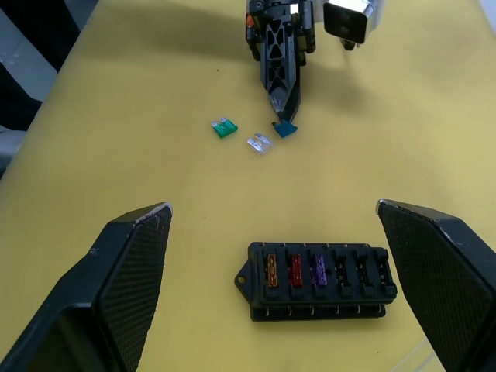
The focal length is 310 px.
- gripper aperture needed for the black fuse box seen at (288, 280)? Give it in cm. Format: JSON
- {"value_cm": 4.7}
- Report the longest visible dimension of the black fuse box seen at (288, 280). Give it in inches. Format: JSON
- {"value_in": 3.9}
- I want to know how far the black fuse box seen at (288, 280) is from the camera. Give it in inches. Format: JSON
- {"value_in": 7.1}
